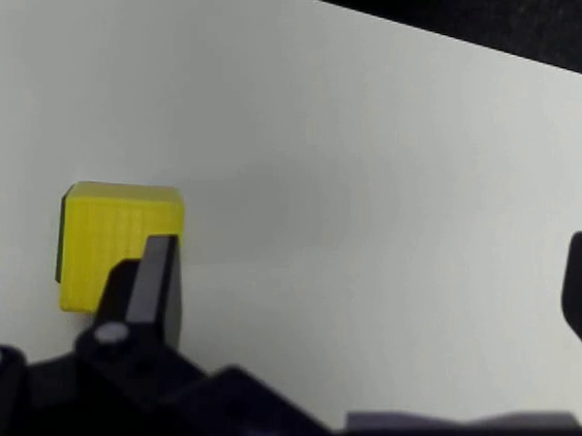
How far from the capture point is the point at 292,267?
0.465 m

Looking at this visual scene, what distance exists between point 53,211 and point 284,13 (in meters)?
0.189

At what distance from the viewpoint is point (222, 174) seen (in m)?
0.445

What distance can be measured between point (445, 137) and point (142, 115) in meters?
0.197

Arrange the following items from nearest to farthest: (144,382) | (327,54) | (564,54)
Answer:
(144,382) → (327,54) → (564,54)

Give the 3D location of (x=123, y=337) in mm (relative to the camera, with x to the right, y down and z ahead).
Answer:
(-27, 19, 112)

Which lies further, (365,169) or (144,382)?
(365,169)

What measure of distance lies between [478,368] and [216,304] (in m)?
0.186

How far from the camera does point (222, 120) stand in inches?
17.29

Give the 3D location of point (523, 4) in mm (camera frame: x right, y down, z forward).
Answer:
(405, -376, 1259)

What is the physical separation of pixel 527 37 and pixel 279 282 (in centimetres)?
97.9

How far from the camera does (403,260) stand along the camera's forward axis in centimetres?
47.9

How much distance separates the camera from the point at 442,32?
1239 millimetres

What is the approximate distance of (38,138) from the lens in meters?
0.419

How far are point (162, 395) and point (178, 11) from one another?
0.360 m

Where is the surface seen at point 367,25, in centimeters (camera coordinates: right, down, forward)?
(4.8, -12.3, 44.7)

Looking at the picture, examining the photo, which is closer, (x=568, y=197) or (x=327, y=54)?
(x=327, y=54)

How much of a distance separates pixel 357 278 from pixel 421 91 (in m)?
0.129

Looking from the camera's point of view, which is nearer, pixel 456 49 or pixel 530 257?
pixel 456 49

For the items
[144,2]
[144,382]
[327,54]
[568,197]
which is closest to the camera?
[144,382]

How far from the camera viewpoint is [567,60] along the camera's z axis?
128.9 centimetres

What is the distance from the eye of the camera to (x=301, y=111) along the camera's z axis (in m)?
0.448

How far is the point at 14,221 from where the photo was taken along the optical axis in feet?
1.392
